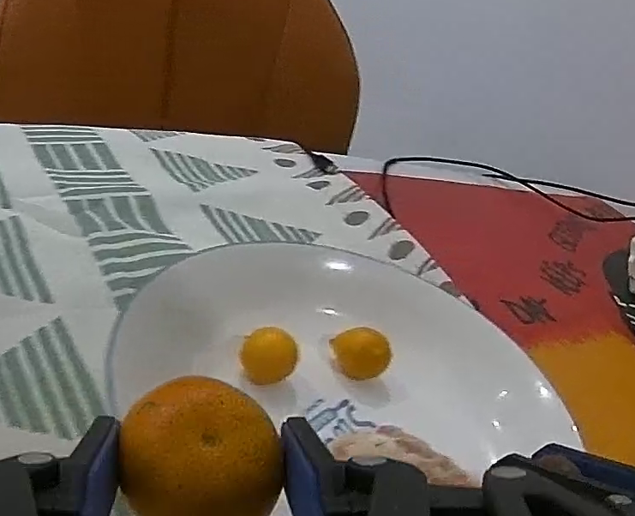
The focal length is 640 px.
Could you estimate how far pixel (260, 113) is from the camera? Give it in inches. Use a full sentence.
Relative to the camera, pixel (260, 113) sits at a depth of 31.6 in.

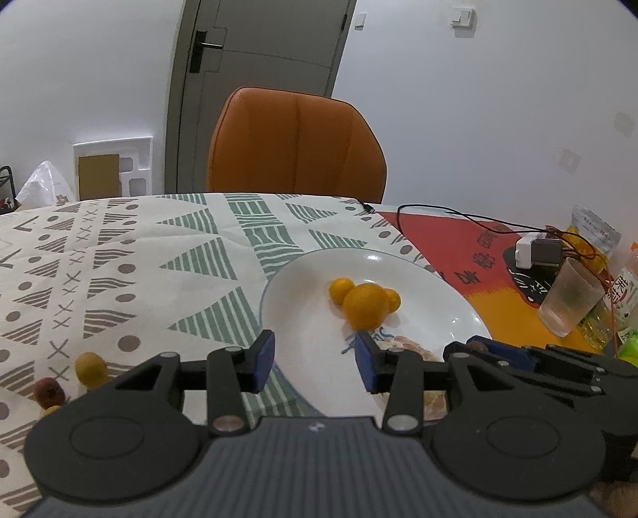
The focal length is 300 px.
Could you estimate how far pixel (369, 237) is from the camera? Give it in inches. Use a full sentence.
Relative to the camera, pixel (369, 237) sits at a depth of 16.1 in.

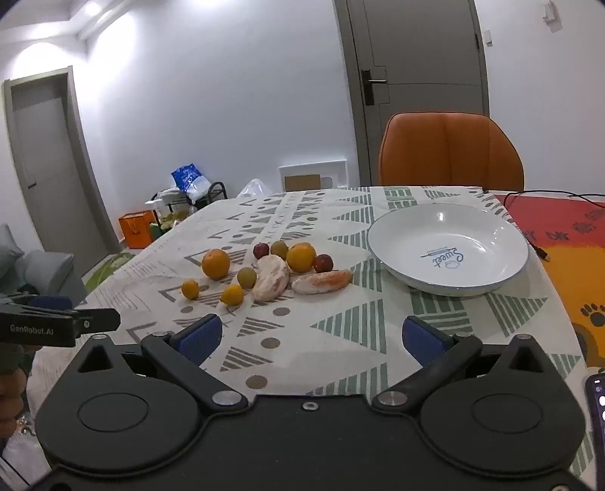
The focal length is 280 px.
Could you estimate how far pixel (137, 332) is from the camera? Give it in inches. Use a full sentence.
Relative to the camera, pixel (137, 332) sits at a depth of 11.5 in.

